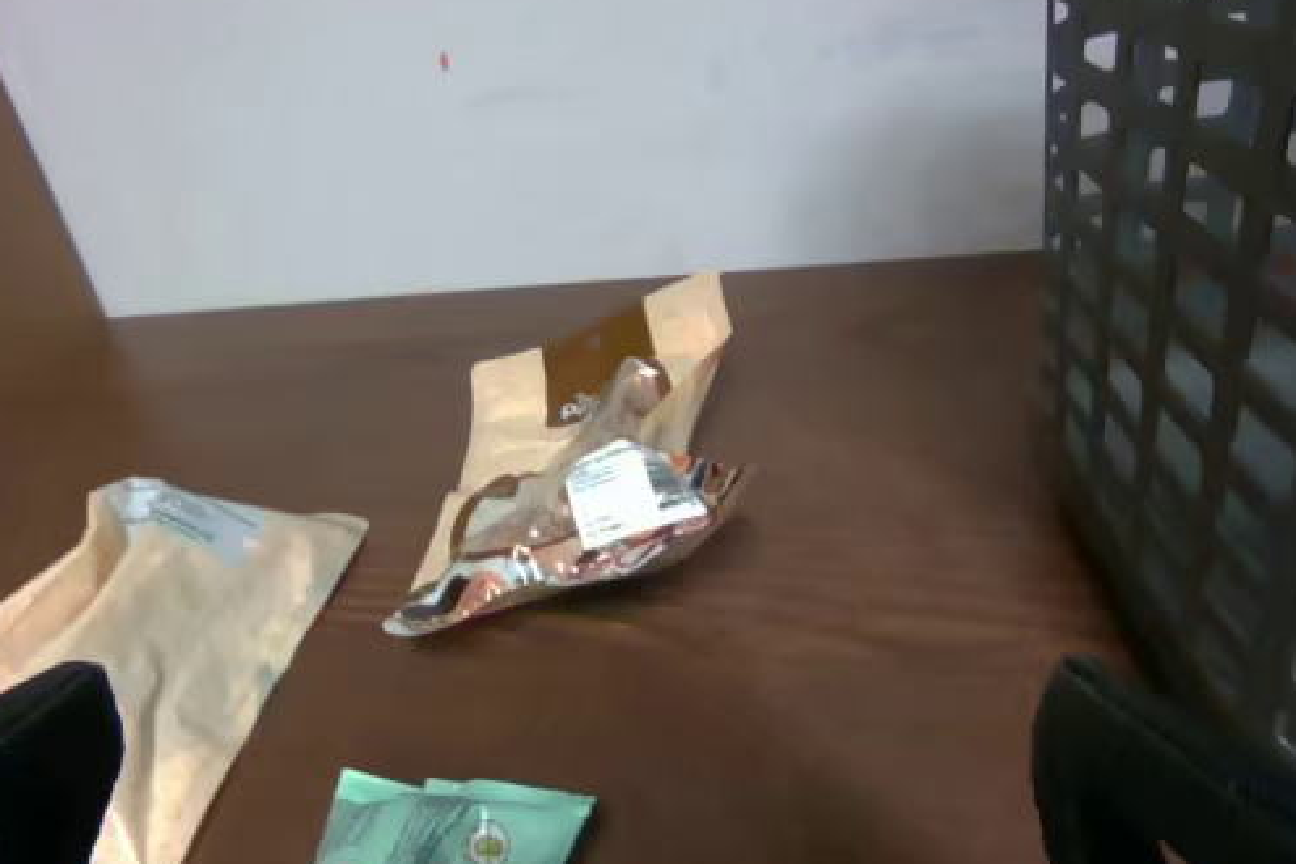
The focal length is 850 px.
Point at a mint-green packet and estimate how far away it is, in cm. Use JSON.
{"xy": [449, 831], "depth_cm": 23.2}
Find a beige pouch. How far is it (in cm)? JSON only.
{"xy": [181, 598], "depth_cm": 34.8}
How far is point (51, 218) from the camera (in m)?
0.69
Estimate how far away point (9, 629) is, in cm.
31.6
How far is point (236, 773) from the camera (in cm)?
30.8
